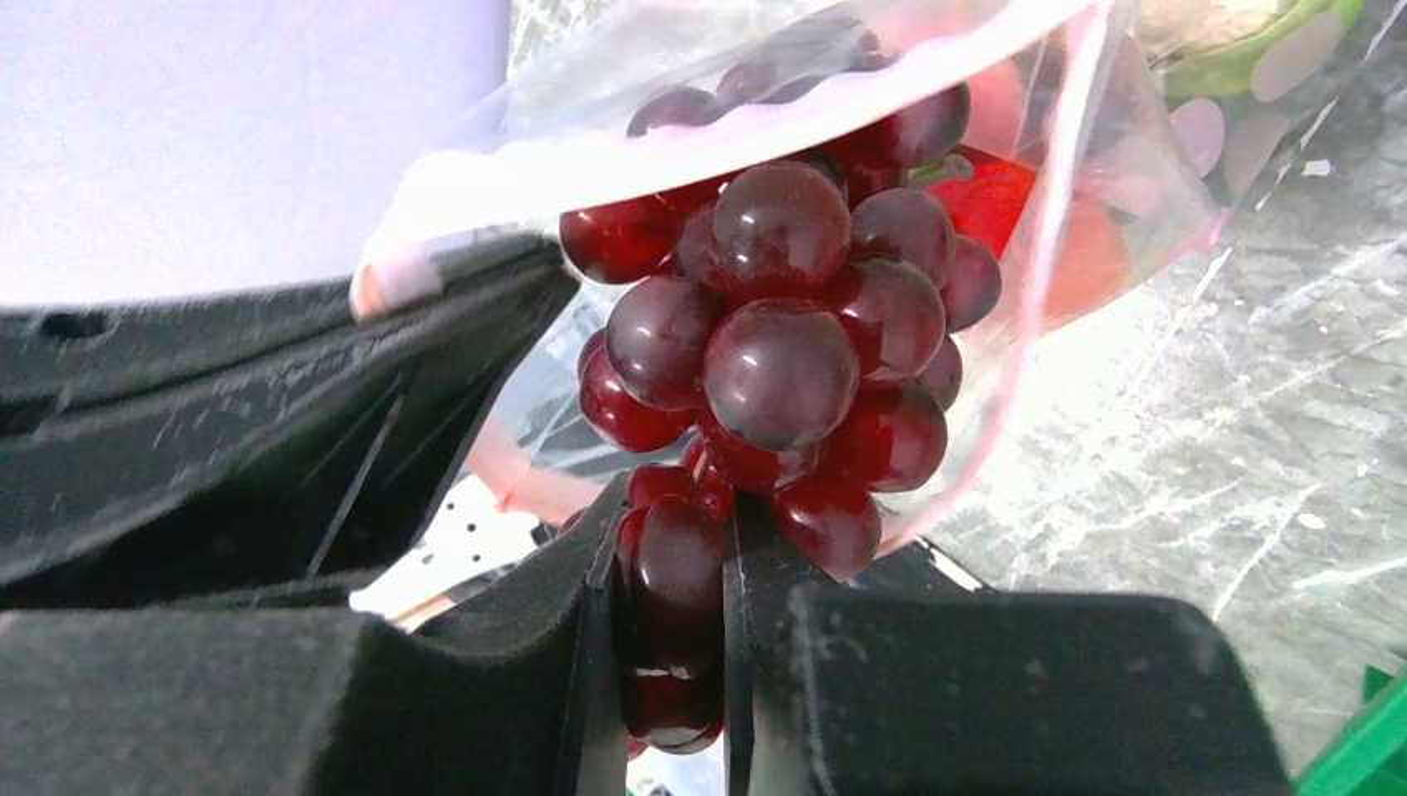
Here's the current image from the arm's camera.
Question: How wide is the dark round fruit near (778, 357) where the fingers would close on it (cm)? Round it.
Answer: 2

Question: Depth to the dark round fruit near (778, 357), please. Give it in cm. Round it.
Answer: 10

